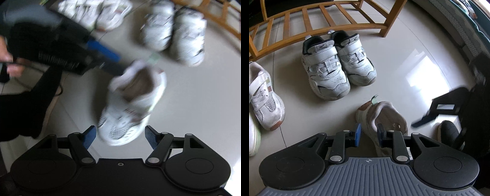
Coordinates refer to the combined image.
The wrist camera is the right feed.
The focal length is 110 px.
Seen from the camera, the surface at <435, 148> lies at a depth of 3 inches.
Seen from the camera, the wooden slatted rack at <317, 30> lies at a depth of 9 inches.
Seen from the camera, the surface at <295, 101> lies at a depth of 8 inches.
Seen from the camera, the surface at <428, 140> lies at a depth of 3 inches.
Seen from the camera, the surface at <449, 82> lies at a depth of 16 inches.
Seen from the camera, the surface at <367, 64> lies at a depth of 9 inches.
